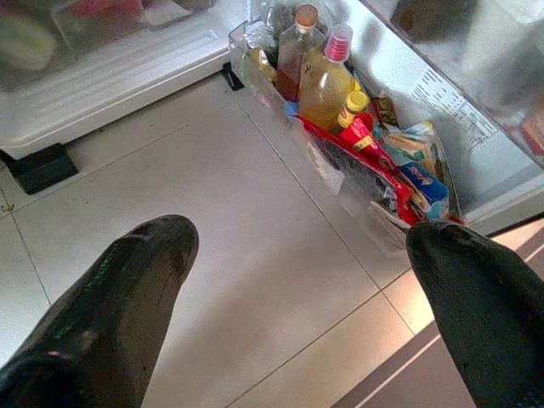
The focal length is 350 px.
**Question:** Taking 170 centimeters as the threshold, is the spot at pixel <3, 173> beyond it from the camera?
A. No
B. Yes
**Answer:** A. No

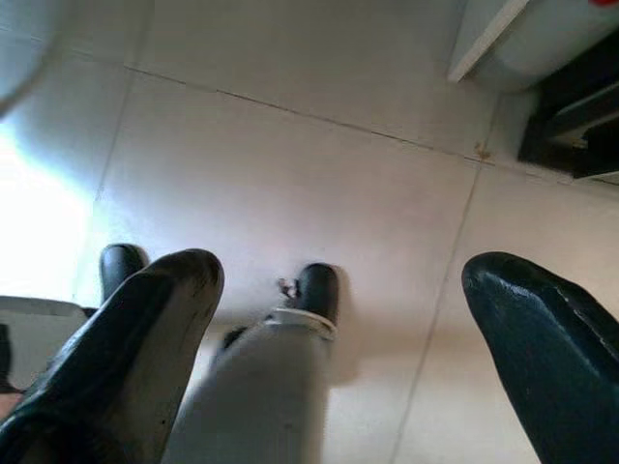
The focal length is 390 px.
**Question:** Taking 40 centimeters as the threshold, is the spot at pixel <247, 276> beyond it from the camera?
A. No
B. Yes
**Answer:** B. Yes

